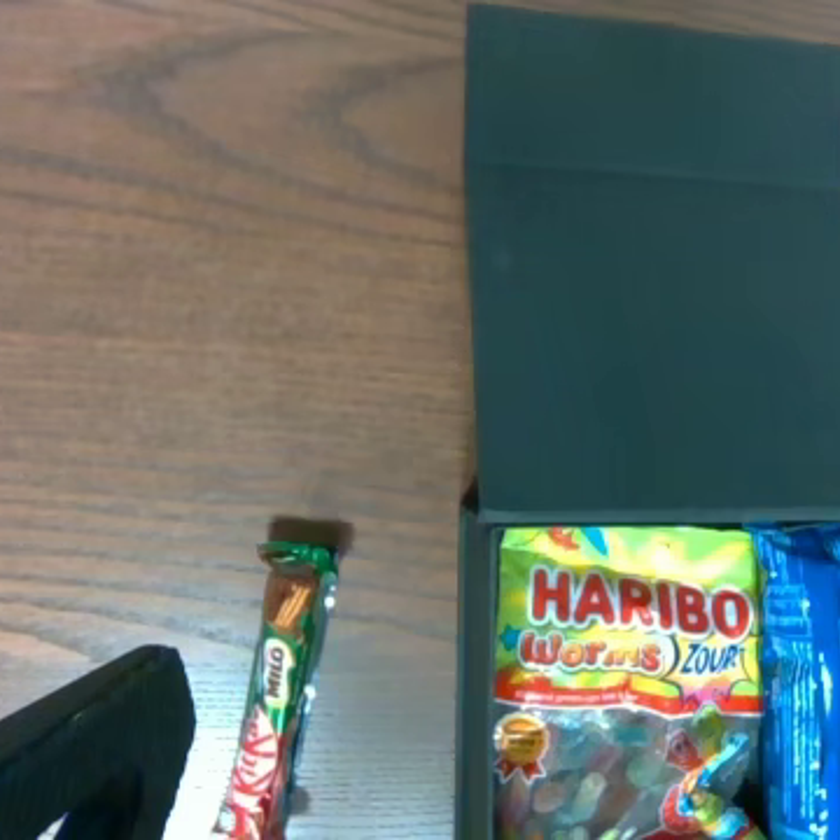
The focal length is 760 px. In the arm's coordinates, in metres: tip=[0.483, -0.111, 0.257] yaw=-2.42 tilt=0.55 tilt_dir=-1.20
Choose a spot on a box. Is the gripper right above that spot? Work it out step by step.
Box: at (698, 400)
Going straight down, the gripper lands at: (410, 524)
Gap right in the picture ≈ 0.115 m
Gap up in the picture ≈ 0.056 m
Picture right, in the arm's axes = (cos(yaw), sin(yaw)) = (cos(-2.42), sin(-2.42)) = (-0.751, -0.661)
Picture up, in the arm's axes = (-sin(yaw), cos(yaw)) = (0.661, -0.751)
Move = gap right × picture right + gap up × picture up = 0.115 × (-0.751, -0.661) + 0.056 × (0.661, -0.751) = (-0.049, -0.118) m
Goal = tip + move = (0.483, -0.111) + (-0.049, -0.118) = (0.434, -0.229) m
Length of the move = √((-0.049)² + (-0.118)²) = 0.128 m
Lined up (within 0.02 m)? 0.128 ≥ 0.02, so no
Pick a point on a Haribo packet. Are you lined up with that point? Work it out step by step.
Haribo packet: at (626, 649)
Going straight down, the gripper lands at: (410, 524)
Gap right in the picture ≈ 0.098 m
Gap up in the picture ≈ -0.055 m
Picture right, in the arm's axes = (cos(yaw), sin(yaw)) = (cos(-2.42), sin(-2.42)) = (-0.751, -0.661)
Picture up, in the arm's axes = (-sin(yaw), cos(yaw)) = (0.661, -0.751)
Move = gap right × picture right + gap up × picture up = 0.098 × (-0.751, -0.661) + (-0.055) × (0.661, -0.751) = (-0.110, -0.023) m
Goal = tip + move = (0.483, -0.111) + (-0.110, -0.023) = (0.373, -0.134) m
Length of the move = √((-0.110)² + (-0.023)²) = 0.112 m
Lined up (within 0.02 m)? 0.112 ≥ 0.02, so no
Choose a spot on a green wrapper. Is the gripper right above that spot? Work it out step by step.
Green wrapper: at (299, 582)
Going straight down, the gripper lands at: (410, 524)
Gap right in the picture ≈ -0.047 m
Gap up in the picture ≈ -0.022 m
Picture right, in the arm's axes = (cos(yaw), sin(yaw)) = (cos(-2.42), sin(-2.42)) = (-0.751, -0.661)
Picture up, in the arm's axes = (-sin(yaw), cos(yaw)) = (0.661, -0.751)
Move = gap right × picture right + gap up × picture up = -0.047 × (-0.751, -0.661) + (-0.022) × (0.661, -0.751) = (0.021, 0.048) m
Goal = tip + move = (0.483, -0.111) + (0.021, 0.048) = (0.504, -0.063) m
Length of the move = √(0.021² + 0.048²) = 0.052 m
Lined up (within 0.02 m)? 0.052 ≥ 0.02, so no
